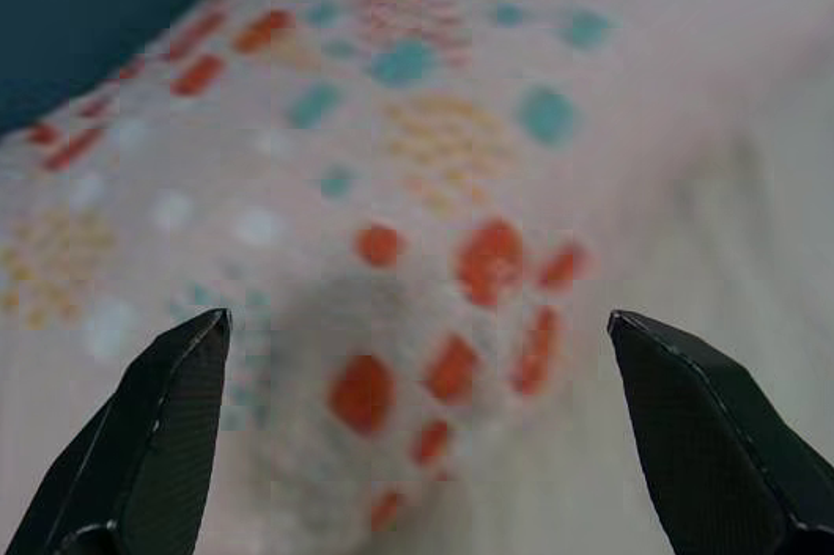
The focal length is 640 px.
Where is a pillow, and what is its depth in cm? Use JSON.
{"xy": [397, 148], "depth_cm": 24.7}
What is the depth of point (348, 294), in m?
0.237
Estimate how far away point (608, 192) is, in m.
0.281
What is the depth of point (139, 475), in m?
0.072
